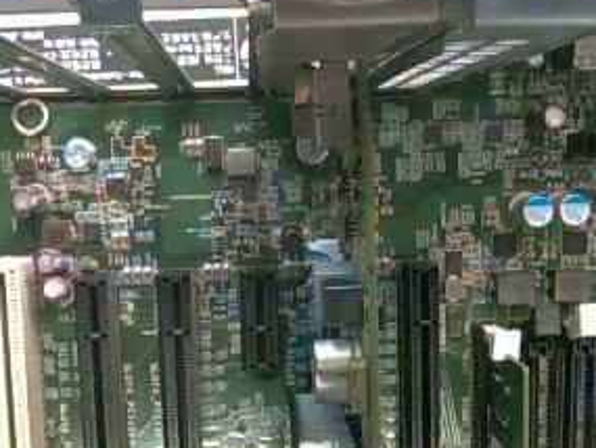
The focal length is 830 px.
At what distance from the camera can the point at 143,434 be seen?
21.3 centimetres

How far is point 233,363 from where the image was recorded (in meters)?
0.21

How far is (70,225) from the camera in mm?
208

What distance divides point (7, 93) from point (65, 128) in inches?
0.75

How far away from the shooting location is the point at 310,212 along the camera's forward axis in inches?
8.34

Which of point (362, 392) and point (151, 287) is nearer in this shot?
point (362, 392)

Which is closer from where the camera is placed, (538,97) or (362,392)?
(362,392)

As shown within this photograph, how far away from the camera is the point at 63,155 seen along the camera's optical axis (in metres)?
0.21

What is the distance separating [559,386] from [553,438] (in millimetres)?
15

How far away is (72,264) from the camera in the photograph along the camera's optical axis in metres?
0.20

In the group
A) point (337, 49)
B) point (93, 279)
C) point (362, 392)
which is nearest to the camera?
point (337, 49)

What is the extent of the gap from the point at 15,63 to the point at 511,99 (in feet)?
0.41

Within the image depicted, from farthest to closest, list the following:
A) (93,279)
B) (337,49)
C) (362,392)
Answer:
(93,279) → (362,392) → (337,49)

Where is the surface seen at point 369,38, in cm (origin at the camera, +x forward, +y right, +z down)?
(10.9, 0.9, -2.4)

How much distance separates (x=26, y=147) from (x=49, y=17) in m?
0.11

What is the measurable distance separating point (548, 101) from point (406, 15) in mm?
120

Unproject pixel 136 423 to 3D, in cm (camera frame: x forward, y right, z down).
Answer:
(21.3, -4.2, 5.2)

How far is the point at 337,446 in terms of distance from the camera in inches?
5.49

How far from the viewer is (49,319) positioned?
20.9 centimetres

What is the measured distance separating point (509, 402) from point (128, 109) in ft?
0.39

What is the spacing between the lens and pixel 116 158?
0.21 metres

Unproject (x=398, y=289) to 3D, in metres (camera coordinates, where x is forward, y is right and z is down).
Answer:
(0.211, 0.026, 0.017)
